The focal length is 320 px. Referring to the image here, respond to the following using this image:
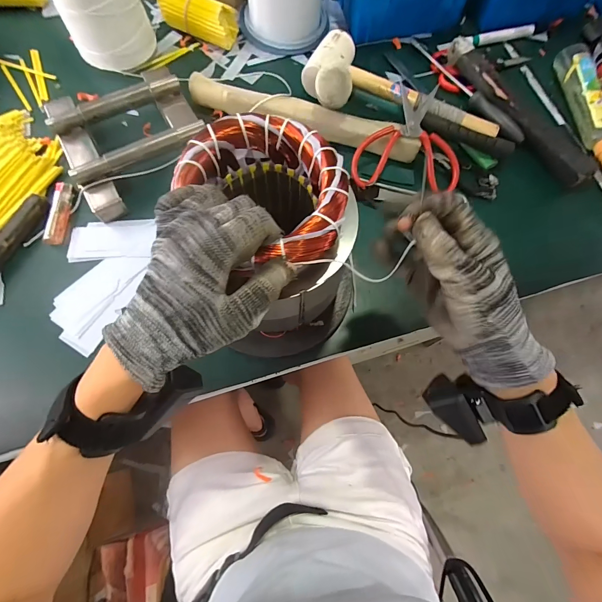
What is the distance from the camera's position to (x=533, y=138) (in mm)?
472

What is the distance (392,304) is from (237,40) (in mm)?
501

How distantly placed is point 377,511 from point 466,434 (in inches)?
9.82

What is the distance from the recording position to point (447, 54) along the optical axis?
52.3cm

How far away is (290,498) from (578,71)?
29.90 inches

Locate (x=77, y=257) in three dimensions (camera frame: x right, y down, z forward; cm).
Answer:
(-28.0, -5.4, 41.3)

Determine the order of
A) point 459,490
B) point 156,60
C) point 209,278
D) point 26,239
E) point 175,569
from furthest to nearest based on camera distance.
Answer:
point 459,490 → point 156,60 → point 175,569 → point 26,239 → point 209,278

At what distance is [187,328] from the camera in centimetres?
19.7

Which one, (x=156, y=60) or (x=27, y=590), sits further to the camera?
(x=156, y=60)

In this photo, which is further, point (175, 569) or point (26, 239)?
point (175, 569)

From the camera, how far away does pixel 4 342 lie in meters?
0.373

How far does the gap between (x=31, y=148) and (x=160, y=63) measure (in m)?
0.230

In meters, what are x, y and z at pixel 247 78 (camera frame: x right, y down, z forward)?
(-0.083, -0.347, 0.523)

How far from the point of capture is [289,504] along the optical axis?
45.0 cm

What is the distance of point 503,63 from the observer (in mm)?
531

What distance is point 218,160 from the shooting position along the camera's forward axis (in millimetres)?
267

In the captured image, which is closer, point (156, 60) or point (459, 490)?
point (156, 60)

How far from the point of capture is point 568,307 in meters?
1.079

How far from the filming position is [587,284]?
110.0 cm

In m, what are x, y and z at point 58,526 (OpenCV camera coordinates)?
(-0.165, 0.154, 0.219)

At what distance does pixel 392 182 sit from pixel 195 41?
0.401 metres

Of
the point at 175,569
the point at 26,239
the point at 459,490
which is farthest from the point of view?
the point at 459,490

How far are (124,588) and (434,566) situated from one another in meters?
0.463
